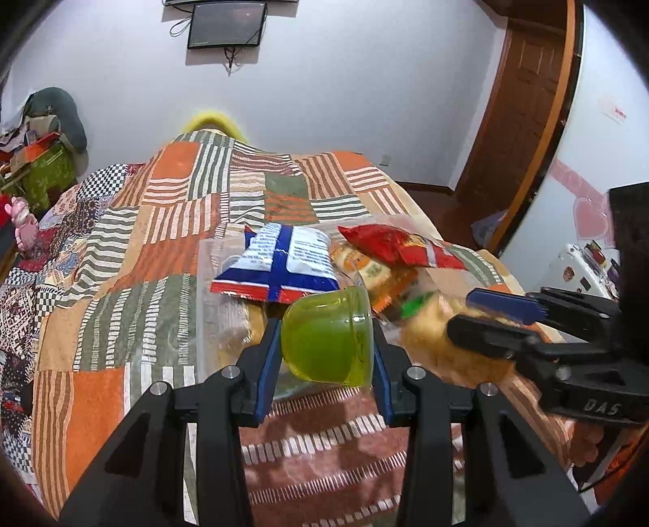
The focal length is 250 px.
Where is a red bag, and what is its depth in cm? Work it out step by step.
Pixel: (388, 244)
Endpoints: (396, 265), (407, 231)
Span in the image = √((407 - 396)² + (265 - 231)²) = 36 px
True span ≈ 3.2 cm
Distance from the camera = focal length × true span / span in the image = 250 × 3.2 / 36 = 22.2 cm
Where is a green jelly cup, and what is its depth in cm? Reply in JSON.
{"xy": [327, 339], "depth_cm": 9.8}
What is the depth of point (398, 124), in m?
1.608
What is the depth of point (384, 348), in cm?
9.3
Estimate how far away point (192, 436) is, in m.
0.153
